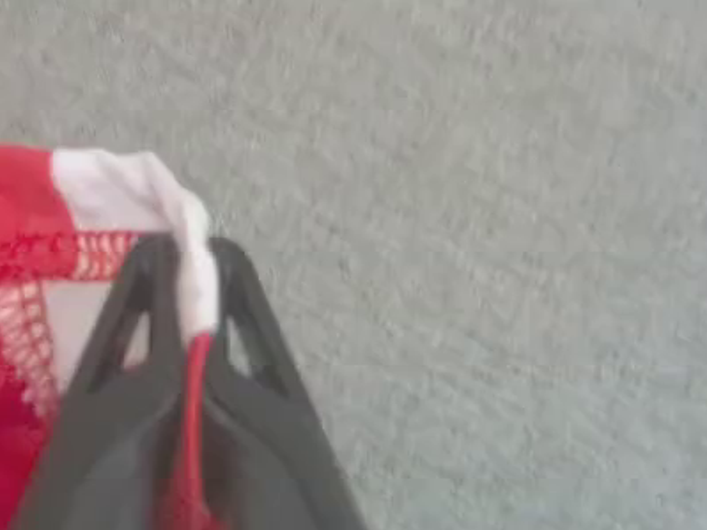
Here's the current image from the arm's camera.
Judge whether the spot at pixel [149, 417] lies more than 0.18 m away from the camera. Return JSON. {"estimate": false}
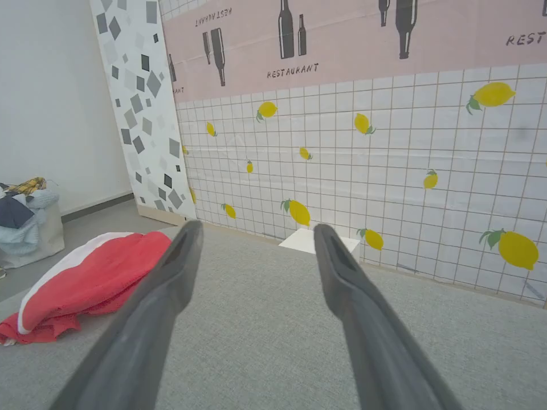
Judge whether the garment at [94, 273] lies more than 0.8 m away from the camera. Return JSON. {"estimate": false}
